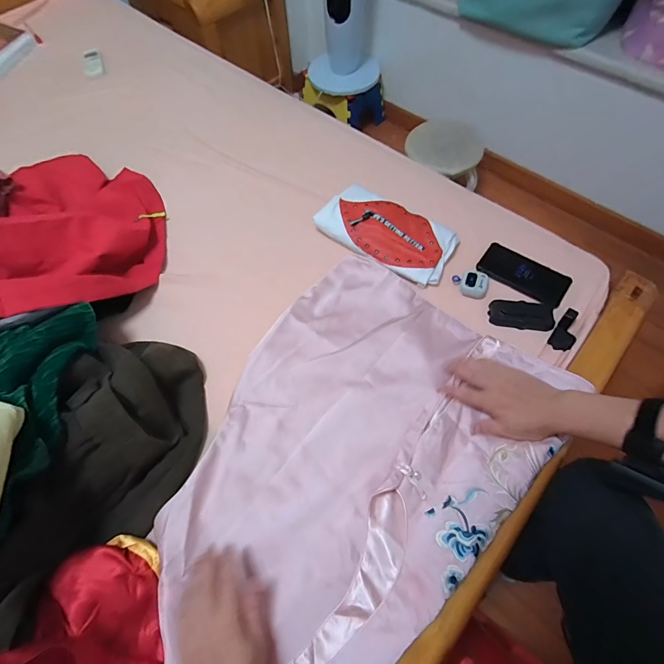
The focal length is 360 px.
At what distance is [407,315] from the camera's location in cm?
67.0

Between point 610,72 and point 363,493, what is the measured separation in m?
1.432

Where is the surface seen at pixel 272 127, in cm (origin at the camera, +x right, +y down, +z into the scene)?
(-15.5, -53.0, 93.8)

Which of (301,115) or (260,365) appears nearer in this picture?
(260,365)

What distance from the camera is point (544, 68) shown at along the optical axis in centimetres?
124.5

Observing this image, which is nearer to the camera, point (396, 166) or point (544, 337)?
point (544, 337)

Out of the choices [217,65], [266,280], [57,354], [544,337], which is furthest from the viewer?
[217,65]

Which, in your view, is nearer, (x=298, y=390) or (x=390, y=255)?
(x=298, y=390)

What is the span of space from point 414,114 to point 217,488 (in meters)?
1.777

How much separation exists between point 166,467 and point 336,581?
0.302 meters

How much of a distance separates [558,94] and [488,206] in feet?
2.790

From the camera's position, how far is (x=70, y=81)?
109.2 cm

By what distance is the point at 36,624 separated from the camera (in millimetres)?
404

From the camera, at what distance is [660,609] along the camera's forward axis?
1.332 feet

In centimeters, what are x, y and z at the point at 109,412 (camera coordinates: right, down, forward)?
(-30.1, 10.9, 49.1)

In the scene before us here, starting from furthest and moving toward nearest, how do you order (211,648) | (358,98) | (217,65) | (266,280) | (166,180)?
(358,98) > (217,65) > (166,180) > (266,280) > (211,648)

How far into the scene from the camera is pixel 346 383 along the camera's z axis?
2.006ft

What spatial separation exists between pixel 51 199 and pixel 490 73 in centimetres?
153.8

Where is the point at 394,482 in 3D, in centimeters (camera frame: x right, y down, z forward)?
(8.9, 21.3, 51.4)

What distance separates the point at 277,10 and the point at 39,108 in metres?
1.083

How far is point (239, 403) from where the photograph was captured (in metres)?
0.607

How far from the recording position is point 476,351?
632mm

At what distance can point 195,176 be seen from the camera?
35.41 inches
